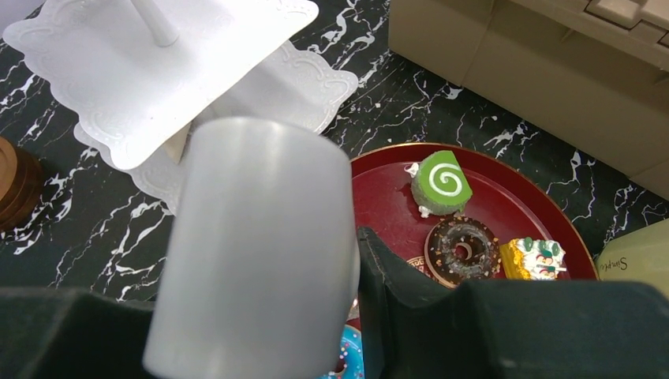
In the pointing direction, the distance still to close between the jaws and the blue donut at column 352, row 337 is 1.2 centimeters.
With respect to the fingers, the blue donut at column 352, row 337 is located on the right.
